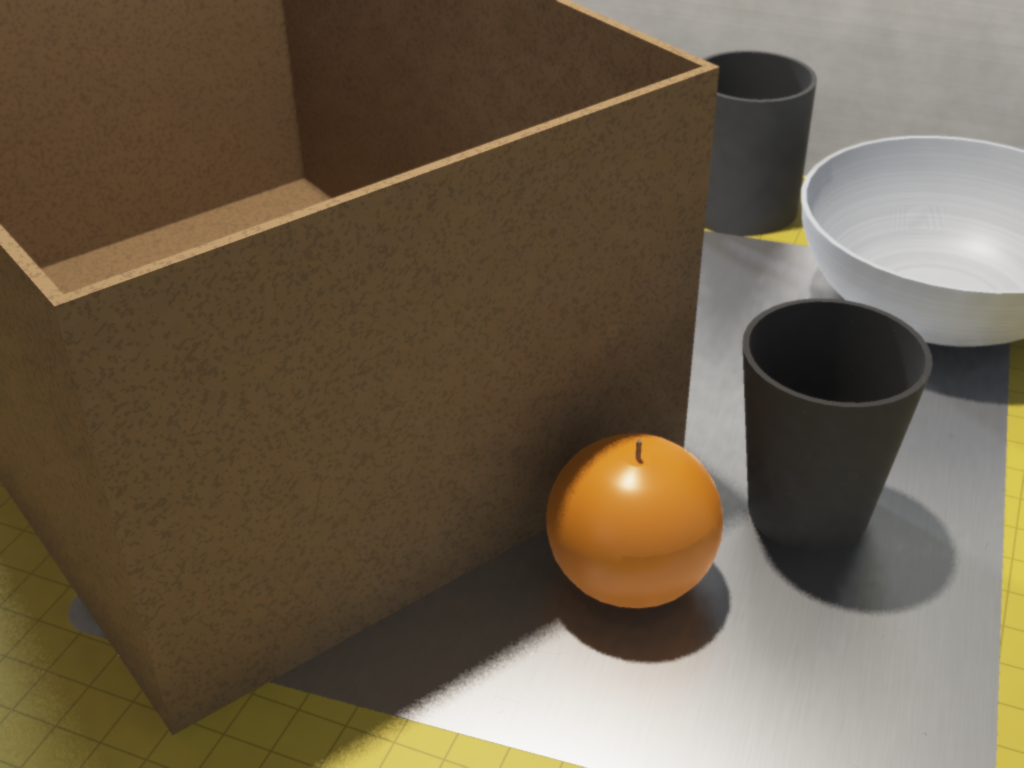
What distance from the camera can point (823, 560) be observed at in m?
0.621

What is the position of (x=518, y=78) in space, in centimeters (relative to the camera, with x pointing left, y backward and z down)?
(-0.3, -66.9, -16.1)

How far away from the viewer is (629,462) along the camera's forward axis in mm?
566

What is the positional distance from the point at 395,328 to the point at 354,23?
346 millimetres

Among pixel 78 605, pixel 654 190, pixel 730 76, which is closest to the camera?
pixel 654 190

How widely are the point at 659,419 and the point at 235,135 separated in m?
0.397

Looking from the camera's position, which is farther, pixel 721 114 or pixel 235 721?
pixel 721 114

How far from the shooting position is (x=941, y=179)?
2.742ft

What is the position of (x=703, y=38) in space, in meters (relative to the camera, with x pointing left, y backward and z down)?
(-0.179, -1.189, -0.323)

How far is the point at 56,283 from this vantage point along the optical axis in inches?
32.40

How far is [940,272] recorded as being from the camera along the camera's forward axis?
820 millimetres

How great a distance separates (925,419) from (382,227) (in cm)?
36.9

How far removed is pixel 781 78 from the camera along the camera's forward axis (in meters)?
0.872

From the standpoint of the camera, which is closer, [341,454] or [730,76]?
[341,454]

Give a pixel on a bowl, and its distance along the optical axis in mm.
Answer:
(924, 233), 837 mm

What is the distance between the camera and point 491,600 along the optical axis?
60.2cm

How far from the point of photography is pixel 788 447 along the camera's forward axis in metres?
0.583

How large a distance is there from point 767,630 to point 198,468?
27.1 centimetres
